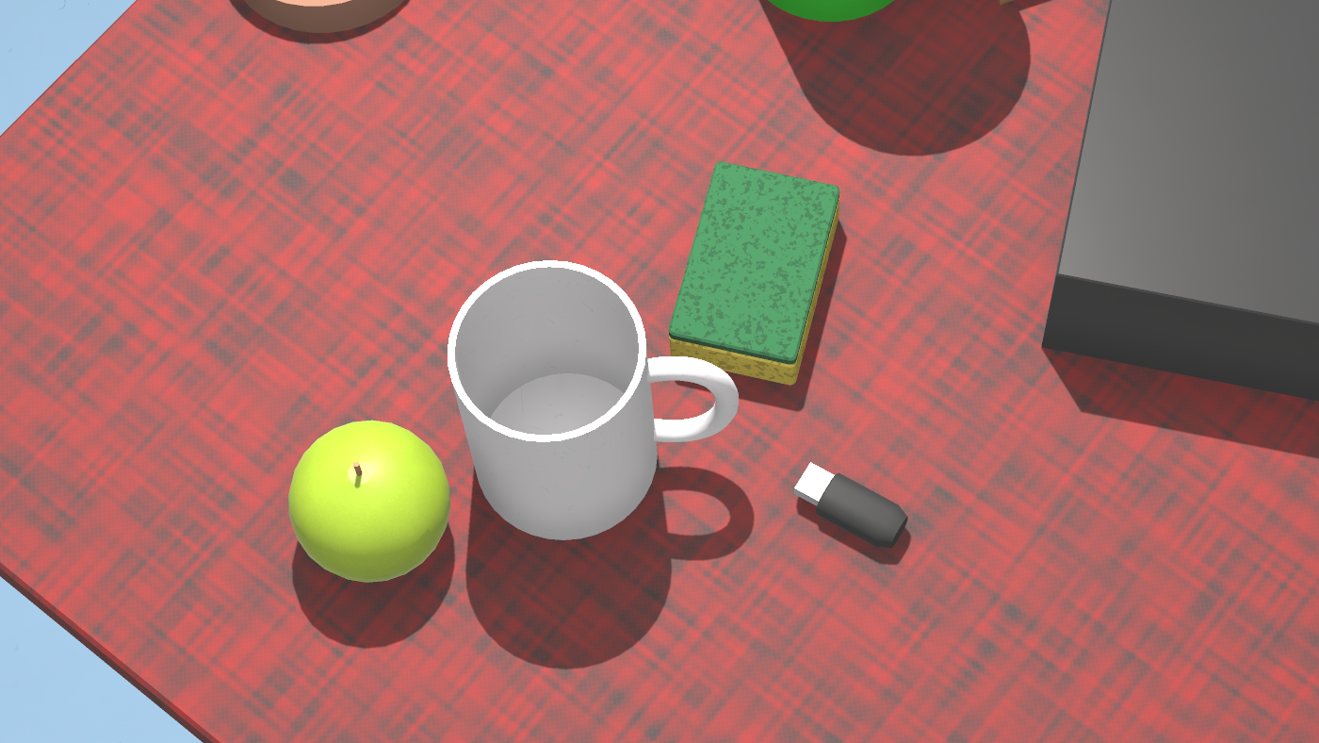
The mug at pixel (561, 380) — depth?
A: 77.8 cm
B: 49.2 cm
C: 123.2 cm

C

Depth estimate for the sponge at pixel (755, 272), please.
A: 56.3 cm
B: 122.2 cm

B

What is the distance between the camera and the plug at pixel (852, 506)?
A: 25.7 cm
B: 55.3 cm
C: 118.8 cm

C

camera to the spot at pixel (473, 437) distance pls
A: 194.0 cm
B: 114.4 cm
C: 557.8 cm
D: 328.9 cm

B

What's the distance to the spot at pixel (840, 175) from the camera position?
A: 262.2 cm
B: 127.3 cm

B

